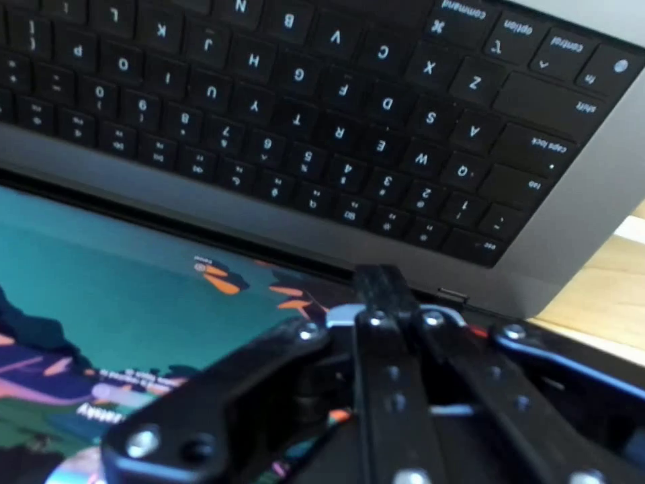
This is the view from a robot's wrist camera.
### Looking at this photo, is pixel <221, 201> or pixel <11, 454> farther from where the picture was taken?
Pixel <221, 201> is further away.

### I need to know if pixel <477, 86> is closer than 40 cm to the camera.
Yes

### Under 10 cm from the camera, pixel <396, 444>?
Yes

### What's the camera's distance to pixel <627, 401>?
I'd say 10.3 cm.

### Depth of pixel <208, 446> from the viewer?
Maybe 8.6 cm.

